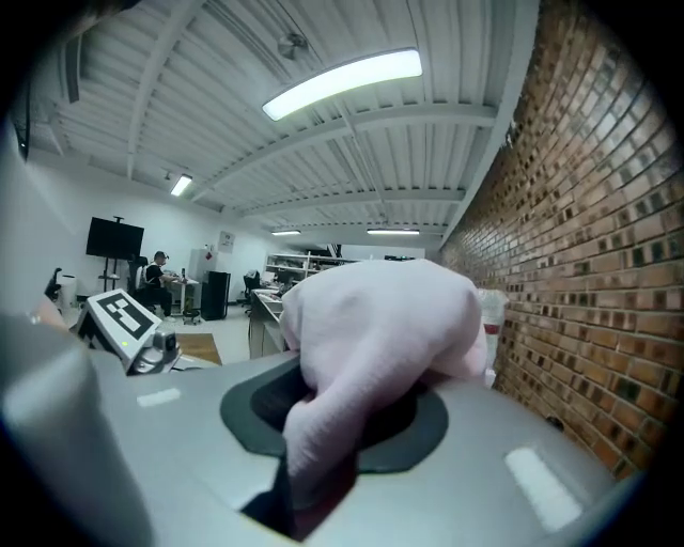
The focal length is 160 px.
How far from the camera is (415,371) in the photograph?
61 mm

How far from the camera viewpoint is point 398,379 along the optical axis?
0.060 m
